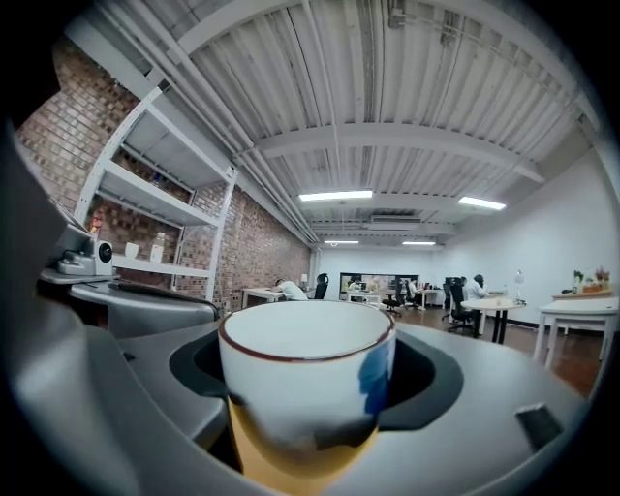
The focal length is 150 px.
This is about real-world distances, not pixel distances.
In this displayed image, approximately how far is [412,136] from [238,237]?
8.577 ft

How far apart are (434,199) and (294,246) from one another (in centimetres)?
366.5

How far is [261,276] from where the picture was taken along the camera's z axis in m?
2.618

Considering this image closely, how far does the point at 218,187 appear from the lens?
5.248ft

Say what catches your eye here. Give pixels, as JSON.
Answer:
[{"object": "cup", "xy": [307, 383]}]

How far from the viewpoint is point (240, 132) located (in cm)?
123.9

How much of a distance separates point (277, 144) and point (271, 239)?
6.050ft

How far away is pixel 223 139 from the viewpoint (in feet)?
4.259

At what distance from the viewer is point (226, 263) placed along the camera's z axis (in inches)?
70.89

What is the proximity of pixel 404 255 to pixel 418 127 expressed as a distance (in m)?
3.870

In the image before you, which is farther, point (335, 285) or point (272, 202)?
point (335, 285)

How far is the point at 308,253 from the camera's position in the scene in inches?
218.94

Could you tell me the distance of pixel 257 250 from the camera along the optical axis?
2508 millimetres

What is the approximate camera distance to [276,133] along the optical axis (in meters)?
1.633

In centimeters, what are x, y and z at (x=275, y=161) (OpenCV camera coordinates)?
(-57.1, -140.0, 215.4)

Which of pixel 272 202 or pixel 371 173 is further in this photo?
pixel 272 202

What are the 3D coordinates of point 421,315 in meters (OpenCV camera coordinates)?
(2.935, 1.810, 3.086)

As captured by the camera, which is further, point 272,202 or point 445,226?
point 445,226
